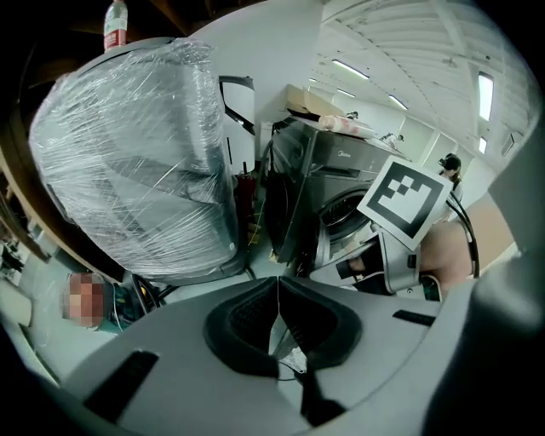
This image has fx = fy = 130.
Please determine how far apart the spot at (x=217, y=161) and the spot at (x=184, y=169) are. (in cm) 11
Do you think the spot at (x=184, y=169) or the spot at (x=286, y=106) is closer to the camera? spot at (x=184, y=169)
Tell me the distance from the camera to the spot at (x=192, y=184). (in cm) 32
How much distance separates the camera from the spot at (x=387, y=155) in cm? 35
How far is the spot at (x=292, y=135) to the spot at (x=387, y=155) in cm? 36
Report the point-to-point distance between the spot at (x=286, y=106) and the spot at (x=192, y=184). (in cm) 140
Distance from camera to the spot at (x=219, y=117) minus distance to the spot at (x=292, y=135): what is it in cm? -14
